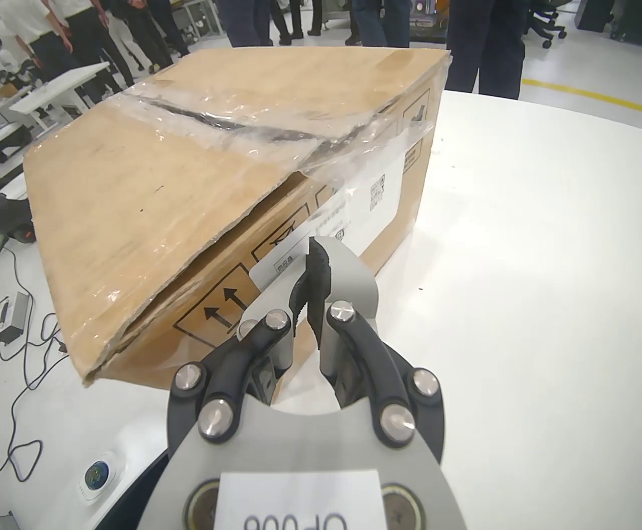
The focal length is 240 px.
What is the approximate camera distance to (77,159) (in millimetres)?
159

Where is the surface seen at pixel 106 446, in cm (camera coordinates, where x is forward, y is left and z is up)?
(42.7, 39.2, -36.6)

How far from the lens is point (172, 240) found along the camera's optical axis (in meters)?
0.09

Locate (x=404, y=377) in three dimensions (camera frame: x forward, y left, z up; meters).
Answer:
(0.070, -0.028, -0.036)

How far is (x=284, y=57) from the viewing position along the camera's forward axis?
7.49 inches

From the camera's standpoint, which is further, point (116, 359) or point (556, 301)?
point (556, 301)

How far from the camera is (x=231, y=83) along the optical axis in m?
0.18

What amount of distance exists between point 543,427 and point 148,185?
29.9cm

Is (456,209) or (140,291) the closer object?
(140,291)

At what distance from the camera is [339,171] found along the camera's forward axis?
0.12 metres

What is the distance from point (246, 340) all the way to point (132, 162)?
129mm

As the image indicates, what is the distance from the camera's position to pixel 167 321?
0.08 metres

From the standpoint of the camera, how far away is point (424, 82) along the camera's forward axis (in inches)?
5.30

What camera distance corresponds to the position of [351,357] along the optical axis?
7.7 centimetres

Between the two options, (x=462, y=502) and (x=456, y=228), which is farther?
(x=456, y=228)

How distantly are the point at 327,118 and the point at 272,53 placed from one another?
142mm

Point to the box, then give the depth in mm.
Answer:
(199, 164), 117 mm

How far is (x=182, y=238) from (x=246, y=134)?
6.8cm
